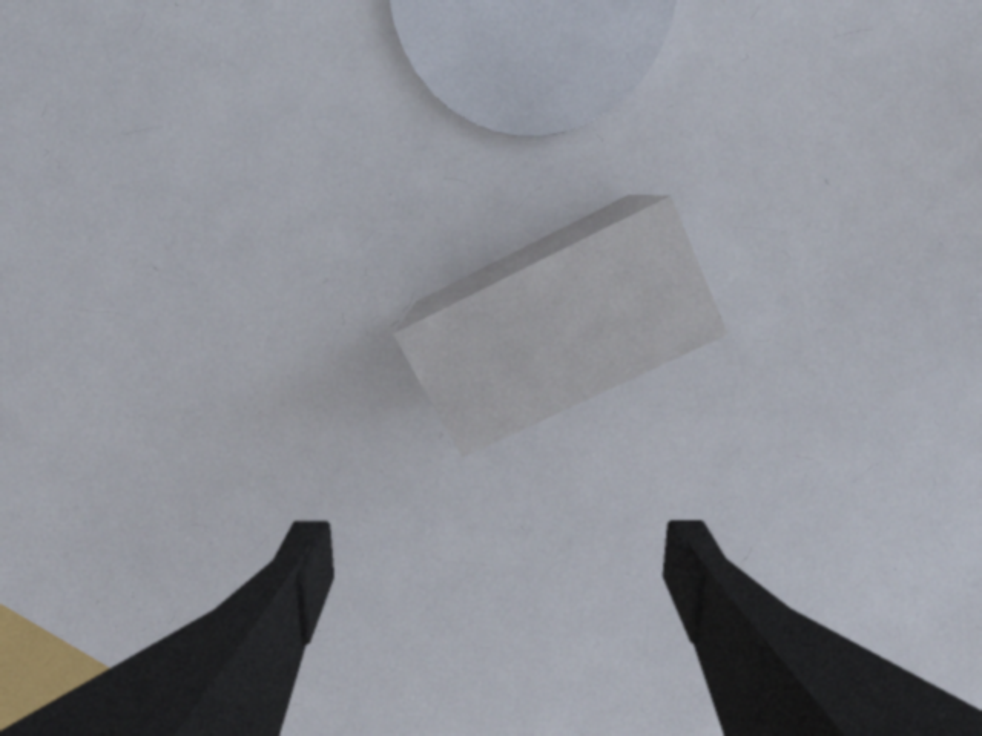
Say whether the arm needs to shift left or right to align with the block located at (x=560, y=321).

That's right.

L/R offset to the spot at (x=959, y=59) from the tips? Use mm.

I'd say 174 millimeters right.

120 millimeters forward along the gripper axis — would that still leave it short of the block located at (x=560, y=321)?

No.

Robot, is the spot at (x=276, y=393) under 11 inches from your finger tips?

Yes.

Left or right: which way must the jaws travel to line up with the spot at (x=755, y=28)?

The spot at (x=755, y=28)? right.

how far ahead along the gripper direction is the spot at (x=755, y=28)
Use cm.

About 14.4 centimeters, forward only.

